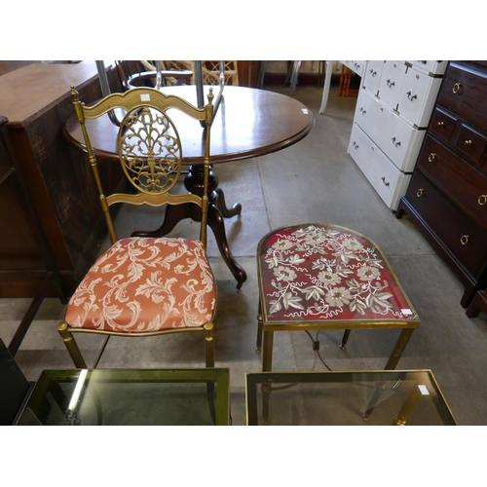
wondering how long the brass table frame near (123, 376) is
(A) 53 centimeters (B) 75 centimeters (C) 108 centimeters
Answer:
(A)
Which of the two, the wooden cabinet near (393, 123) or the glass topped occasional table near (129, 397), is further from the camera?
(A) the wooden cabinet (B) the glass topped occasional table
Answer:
(A)
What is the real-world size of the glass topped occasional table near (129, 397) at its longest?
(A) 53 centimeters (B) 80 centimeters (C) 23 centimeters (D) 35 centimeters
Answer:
(A)
